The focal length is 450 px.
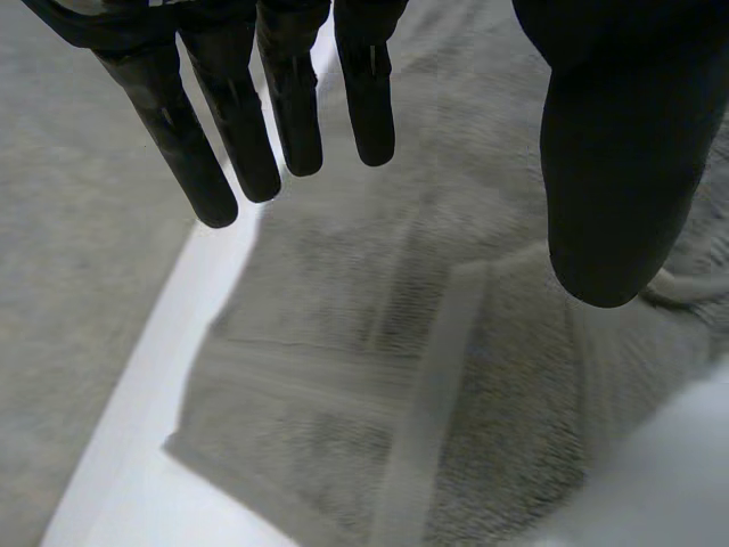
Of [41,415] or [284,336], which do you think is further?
[41,415]

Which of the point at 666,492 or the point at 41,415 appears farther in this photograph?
the point at 41,415

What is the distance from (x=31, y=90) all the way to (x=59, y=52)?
0.200 feet

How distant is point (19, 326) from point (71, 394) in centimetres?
10.2

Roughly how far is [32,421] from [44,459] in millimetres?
51

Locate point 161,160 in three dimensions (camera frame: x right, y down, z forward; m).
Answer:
(-0.285, -0.164, 0.621)

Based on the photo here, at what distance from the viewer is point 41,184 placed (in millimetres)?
534

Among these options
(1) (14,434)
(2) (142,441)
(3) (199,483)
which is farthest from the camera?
(1) (14,434)

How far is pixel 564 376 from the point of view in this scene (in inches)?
6.70

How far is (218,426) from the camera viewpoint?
328 millimetres

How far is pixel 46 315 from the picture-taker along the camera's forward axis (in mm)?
536

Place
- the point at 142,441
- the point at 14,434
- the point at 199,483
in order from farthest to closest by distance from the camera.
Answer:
1. the point at 14,434
2. the point at 142,441
3. the point at 199,483

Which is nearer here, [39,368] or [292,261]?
[292,261]

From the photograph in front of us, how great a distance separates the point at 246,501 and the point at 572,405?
0.200m

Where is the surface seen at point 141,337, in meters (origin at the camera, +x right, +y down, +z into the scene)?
(-0.299, 0.081, 0.594)

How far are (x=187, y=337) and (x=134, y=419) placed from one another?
0.109 metres

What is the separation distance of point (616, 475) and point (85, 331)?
23.83 inches

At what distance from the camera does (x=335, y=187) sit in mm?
358

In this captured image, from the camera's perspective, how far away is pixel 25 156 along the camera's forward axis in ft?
1.721

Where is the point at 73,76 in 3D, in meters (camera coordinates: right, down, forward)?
(-0.366, -0.251, 0.555)

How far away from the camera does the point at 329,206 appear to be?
35.2cm

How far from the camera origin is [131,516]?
0.374 metres

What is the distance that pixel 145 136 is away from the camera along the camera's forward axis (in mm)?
609
